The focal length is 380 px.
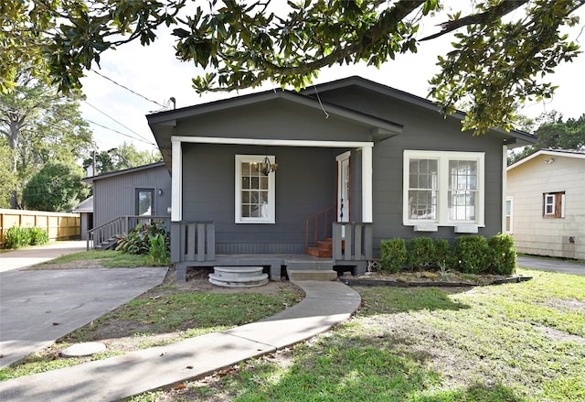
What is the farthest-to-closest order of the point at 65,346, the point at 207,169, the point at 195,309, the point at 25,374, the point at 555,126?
the point at 555,126 > the point at 207,169 > the point at 195,309 > the point at 65,346 > the point at 25,374

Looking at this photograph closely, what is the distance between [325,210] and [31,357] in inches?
259

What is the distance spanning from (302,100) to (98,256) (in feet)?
27.4

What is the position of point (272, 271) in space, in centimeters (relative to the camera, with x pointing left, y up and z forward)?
(39, -139, 755)

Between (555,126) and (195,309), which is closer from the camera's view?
(195,309)

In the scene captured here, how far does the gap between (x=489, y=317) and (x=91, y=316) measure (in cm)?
506

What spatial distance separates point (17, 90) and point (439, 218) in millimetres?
27458

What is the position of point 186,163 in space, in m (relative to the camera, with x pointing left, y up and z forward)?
(2.33, 0.83, 8.45)

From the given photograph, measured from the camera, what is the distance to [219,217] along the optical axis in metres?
8.59

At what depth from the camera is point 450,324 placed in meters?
4.50

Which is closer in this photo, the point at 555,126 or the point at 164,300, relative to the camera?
the point at 164,300

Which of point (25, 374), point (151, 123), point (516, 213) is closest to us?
point (25, 374)

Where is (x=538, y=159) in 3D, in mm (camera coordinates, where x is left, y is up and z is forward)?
(-8862, 1480, 13797)

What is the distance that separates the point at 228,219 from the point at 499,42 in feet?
19.8

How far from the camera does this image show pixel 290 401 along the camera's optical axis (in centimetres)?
263

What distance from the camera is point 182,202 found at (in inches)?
330

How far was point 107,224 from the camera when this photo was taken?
1457 cm

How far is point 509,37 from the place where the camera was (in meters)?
4.90

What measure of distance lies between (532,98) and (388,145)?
300cm

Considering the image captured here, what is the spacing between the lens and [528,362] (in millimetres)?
3434

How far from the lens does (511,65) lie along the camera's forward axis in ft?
17.4

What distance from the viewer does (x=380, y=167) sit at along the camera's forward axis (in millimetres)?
8195

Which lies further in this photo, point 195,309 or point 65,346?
point 195,309
